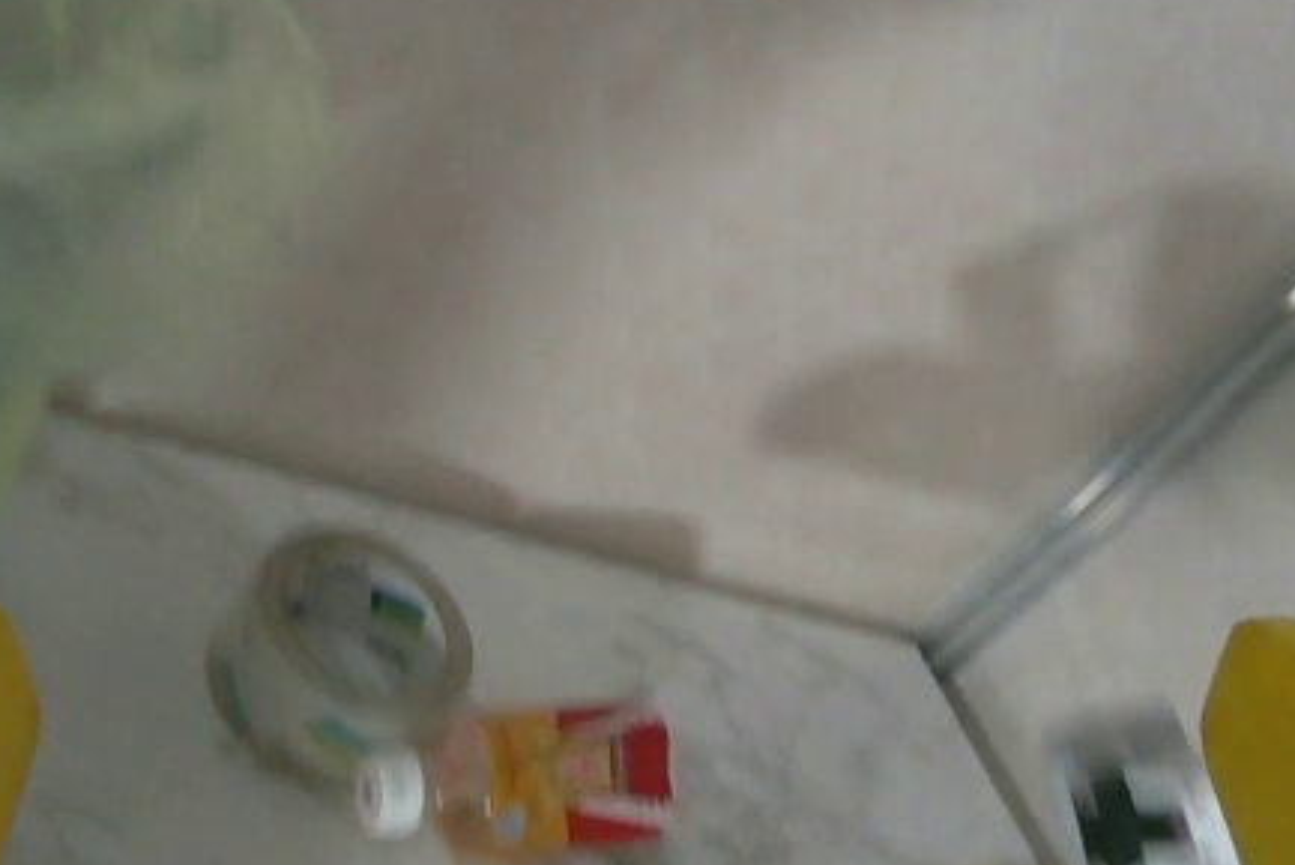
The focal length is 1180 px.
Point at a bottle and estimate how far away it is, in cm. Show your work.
Pixel: (545, 779)
Endpoints: (356, 794), (672, 774)
Size in the image = sqrt((672 - 356)^2 + (794 - 774)^2) = 317 px
Physical size ≈ 13.3 cm
Depth = focal length * physical size / size in the image = 1180 * 13.3 / 317 = 49.5 cm
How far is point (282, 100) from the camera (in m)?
0.247
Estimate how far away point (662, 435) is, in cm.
68.4
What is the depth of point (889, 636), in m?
0.865
